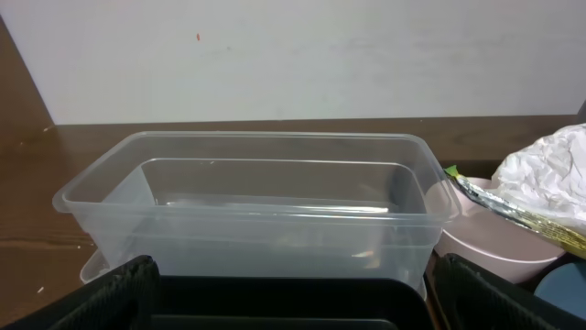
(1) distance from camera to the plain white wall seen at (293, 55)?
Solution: 536 mm
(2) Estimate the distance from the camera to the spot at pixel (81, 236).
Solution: 345 mm
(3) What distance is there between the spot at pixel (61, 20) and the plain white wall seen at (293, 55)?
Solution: 407 mm
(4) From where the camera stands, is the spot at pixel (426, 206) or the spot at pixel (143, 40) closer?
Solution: the spot at pixel (426, 206)
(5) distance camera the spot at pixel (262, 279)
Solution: 243 mm
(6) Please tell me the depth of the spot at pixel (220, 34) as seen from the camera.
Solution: 518 mm
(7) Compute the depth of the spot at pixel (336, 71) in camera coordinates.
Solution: 548 mm
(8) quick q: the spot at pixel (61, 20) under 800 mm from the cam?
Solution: yes
